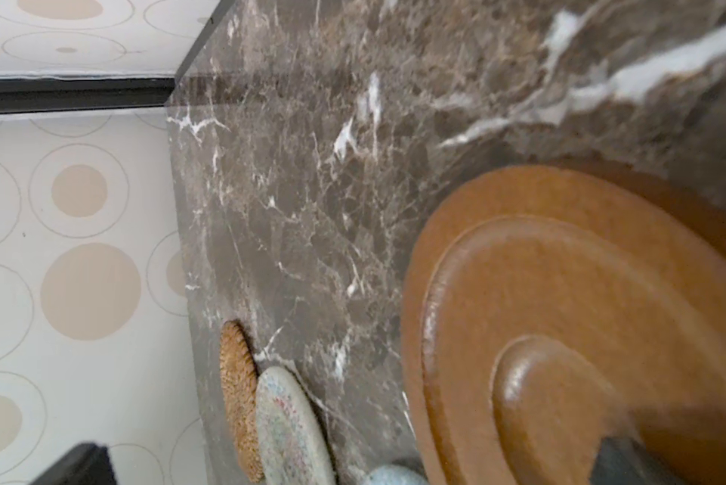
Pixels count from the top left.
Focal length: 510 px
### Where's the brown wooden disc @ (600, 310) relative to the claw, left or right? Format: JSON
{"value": "right"}

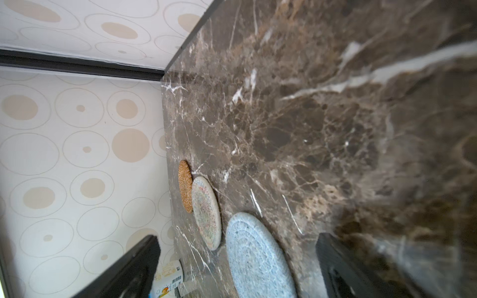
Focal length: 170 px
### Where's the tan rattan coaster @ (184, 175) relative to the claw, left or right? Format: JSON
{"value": "left"}

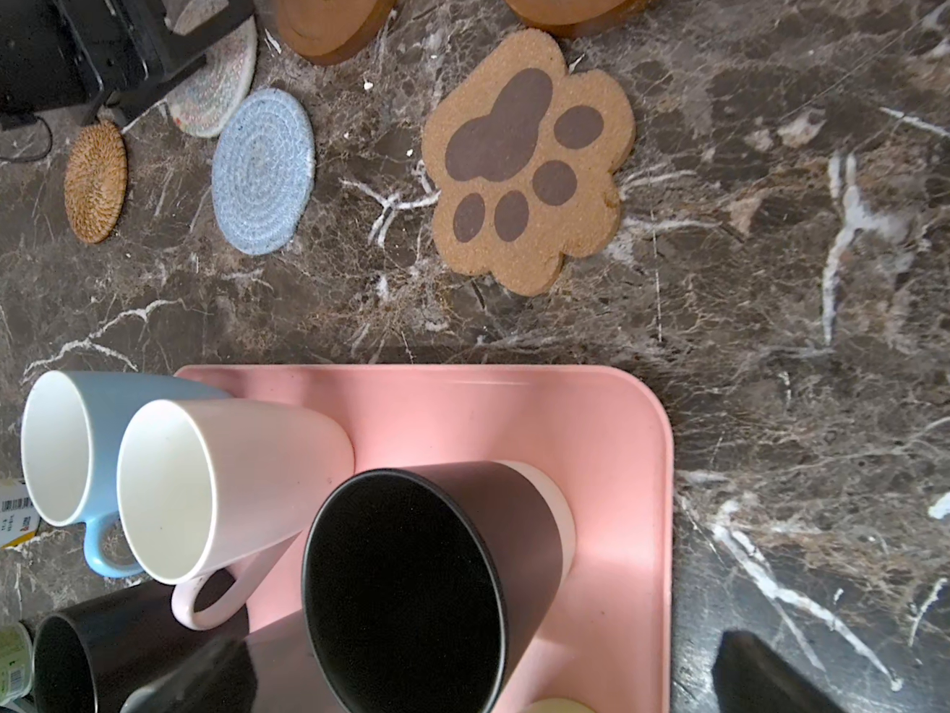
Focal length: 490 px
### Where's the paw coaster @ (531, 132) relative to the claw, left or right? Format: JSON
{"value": "right"}

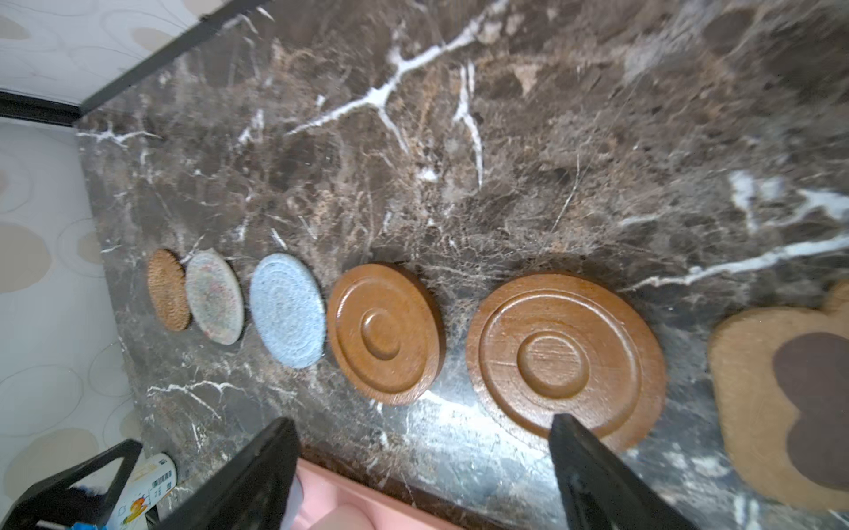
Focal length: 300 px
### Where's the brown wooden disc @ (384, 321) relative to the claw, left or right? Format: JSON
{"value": "left"}

